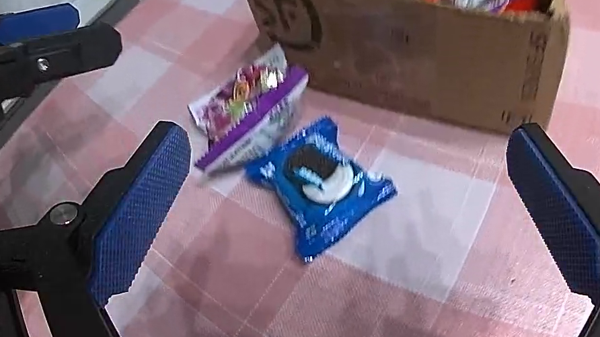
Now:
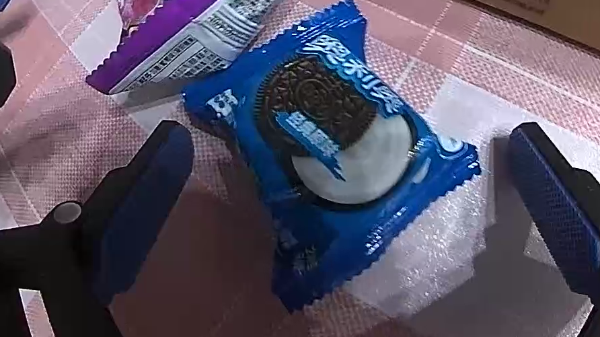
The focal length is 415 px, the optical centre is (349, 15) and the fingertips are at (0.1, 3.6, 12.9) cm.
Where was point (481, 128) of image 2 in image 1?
[397, 173]
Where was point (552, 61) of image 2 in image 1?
[440, 135]
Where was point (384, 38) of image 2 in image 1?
[348, 133]
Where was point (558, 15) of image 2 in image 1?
[437, 110]
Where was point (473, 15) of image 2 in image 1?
[395, 116]
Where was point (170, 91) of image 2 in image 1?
[235, 169]
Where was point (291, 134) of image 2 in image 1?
[302, 177]
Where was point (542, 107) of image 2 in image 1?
[433, 159]
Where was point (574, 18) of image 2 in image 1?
[445, 110]
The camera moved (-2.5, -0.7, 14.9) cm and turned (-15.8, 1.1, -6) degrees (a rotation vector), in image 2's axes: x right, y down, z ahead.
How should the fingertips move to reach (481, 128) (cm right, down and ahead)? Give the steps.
In image 1: (397, 173)
Lens distortion: small
With the camera's turn undone = (397, 173) rotated by (15.8, -1.1, 6) degrees = (376, 55)
Shift in x = 376 - 481 = -105 px
Pixels from centre = 376 - 349 = 27 px
Depth = (focal length × move right - pixels from centre × move ahead) / shift = (415 × (-2.5) - 27 × 14.9) / (-105) = (-1037.5 - 402.3) / (-105) = -1439.8 / (-105) = 13.7 cm
Right of the camera ≈ 4.7 cm
Down from the camera ≈ 4.0 cm
Offset = (right, down, depth) - fingertips = (4.7, 4.0, 13.7) - (0.1, 3.6, 12.9) = (4.6, 0.4, 0.8) cm
Between the fingers? maybe
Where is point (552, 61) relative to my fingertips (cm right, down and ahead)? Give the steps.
In image 1: (440, 135)
Lens distortion: too large to triangulate
Estimated depth ≈ 14.7 cm
Right of the camera ≈ 7.9 cm
Down from the camera ≈ 1.8 cm
Offset = (right, down, depth) - fingertips = (7.9, 1.8, 14.7) - (0.1, 3.6, 12.9) = (7.8, -1.8, 1.8) cm
Between the fingers? no
